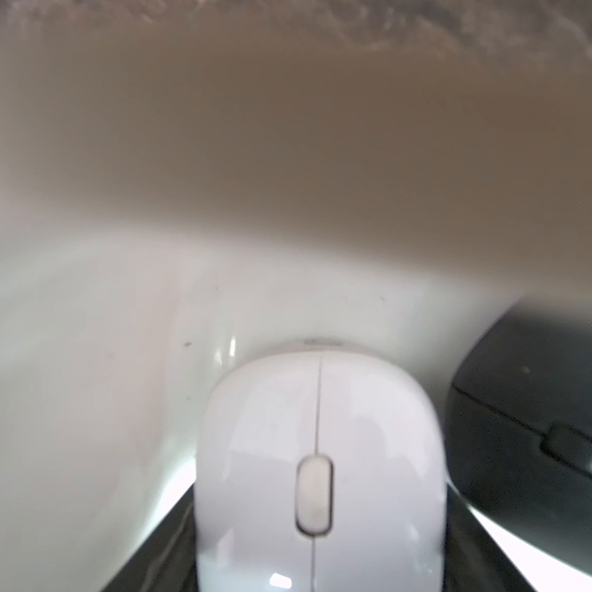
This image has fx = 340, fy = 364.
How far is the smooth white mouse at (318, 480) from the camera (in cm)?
7.2
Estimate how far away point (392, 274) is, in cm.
7.6
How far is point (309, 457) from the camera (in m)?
0.07
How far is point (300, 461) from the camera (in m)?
0.07
